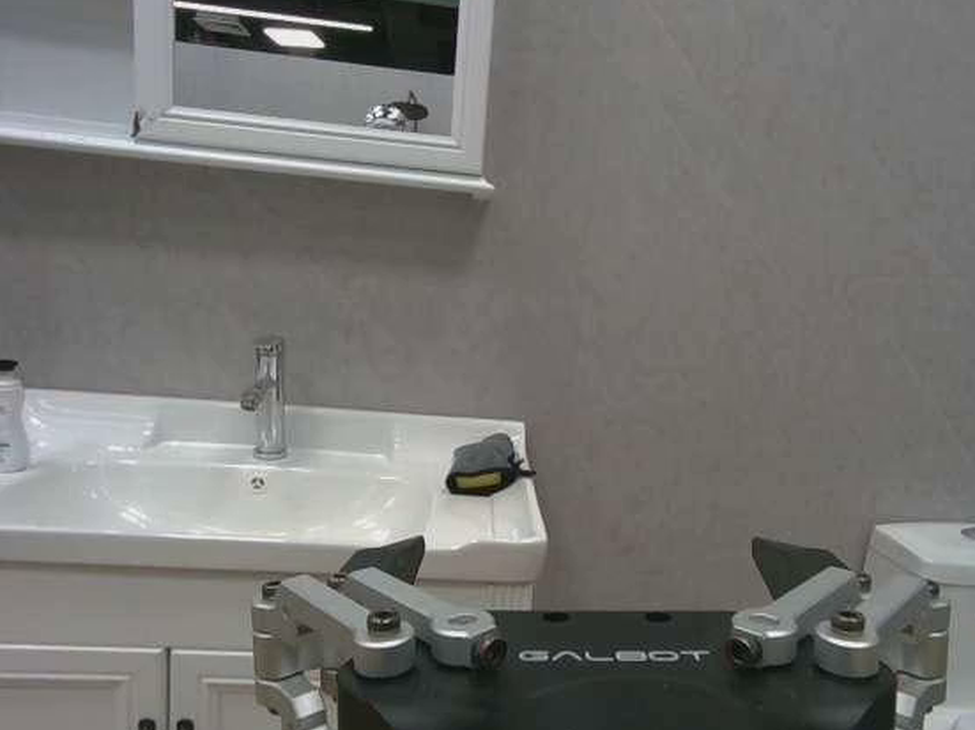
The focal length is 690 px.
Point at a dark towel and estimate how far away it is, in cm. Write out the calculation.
Location: (480, 467)
Edges: (446, 482), (517, 454)
Span in pixels = sqrt((517 - 446)**2 + (482 - 454)**2) = 76 px
Physical span ~ 10.5 cm
Distance = focal length * physical span / span in pixels = 690 * 10.5 / 76 = 95.3 cm
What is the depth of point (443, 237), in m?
1.046
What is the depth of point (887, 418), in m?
1.174
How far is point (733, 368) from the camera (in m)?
1.128
